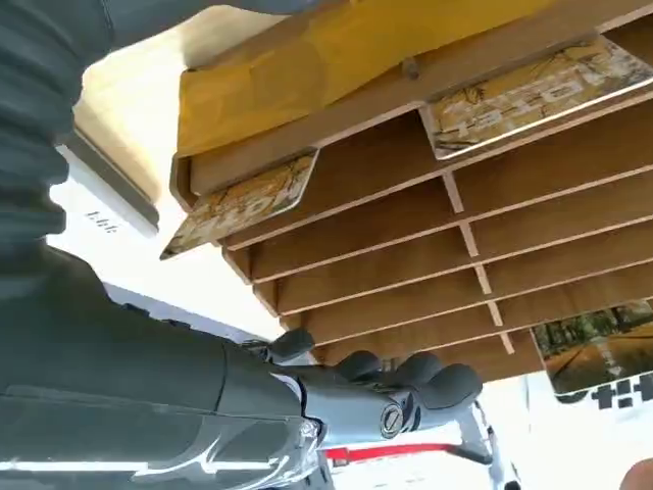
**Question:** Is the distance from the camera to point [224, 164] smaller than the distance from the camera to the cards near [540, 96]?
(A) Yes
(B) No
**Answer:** (B)

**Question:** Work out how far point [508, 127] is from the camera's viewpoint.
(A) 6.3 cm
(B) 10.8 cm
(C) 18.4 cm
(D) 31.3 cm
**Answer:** (B)

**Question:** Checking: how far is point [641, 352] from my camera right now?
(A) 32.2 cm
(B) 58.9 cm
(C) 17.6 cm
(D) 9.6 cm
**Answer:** (C)

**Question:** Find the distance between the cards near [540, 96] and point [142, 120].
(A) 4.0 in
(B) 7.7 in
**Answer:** (B)

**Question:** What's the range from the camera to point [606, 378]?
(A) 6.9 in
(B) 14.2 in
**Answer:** (A)

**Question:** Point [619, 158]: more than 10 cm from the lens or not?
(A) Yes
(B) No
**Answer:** (A)

